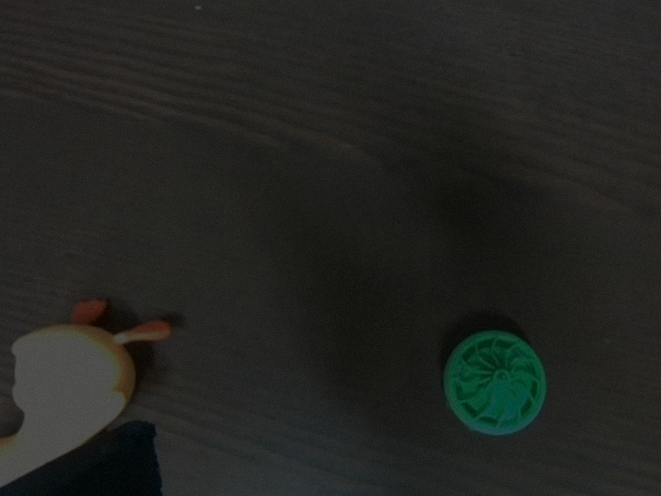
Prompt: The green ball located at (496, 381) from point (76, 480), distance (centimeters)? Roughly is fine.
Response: 21

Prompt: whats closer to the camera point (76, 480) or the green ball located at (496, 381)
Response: point (76, 480)

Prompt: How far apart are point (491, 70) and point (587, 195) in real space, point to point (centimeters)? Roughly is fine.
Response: 11

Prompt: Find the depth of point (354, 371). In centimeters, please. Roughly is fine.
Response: 29

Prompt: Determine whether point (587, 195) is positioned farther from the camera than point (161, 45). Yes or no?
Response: no

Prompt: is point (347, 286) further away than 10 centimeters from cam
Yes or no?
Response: yes

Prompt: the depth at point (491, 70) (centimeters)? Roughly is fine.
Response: 35

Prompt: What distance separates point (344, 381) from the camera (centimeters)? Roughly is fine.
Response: 29

